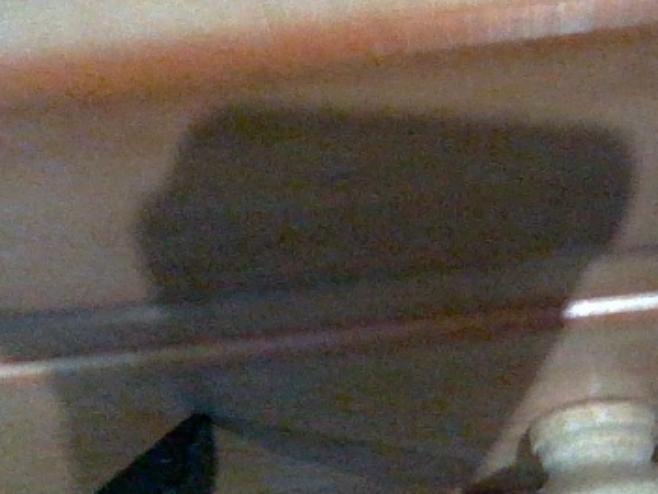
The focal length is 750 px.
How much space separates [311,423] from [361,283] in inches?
1.26

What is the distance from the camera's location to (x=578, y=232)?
0.064m

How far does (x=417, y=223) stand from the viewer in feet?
0.207

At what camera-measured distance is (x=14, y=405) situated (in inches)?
3.62

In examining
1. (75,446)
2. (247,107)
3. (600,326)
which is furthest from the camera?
(75,446)

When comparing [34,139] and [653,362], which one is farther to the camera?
[653,362]

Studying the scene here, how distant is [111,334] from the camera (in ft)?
0.267

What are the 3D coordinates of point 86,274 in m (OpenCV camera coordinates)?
(-0.022, 0.003, 0.071)

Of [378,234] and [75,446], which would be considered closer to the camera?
[378,234]

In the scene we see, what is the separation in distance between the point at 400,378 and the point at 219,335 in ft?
0.069

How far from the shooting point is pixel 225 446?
101 millimetres

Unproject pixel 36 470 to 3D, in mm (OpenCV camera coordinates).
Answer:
(-41, 32, 107)

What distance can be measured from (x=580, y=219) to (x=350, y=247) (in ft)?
0.066

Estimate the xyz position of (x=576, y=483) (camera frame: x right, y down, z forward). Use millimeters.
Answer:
(30, 29, 88)

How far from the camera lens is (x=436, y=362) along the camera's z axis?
82 mm

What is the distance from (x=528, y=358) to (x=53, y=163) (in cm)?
5.2

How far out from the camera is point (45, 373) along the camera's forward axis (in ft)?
0.283

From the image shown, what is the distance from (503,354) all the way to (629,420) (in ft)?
0.080

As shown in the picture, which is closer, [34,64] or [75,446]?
[34,64]

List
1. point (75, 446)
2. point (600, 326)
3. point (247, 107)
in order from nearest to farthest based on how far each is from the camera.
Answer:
point (247, 107)
point (600, 326)
point (75, 446)

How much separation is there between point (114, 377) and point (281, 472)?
3.4 centimetres

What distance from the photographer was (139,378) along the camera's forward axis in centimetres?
8.7

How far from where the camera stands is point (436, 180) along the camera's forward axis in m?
0.059
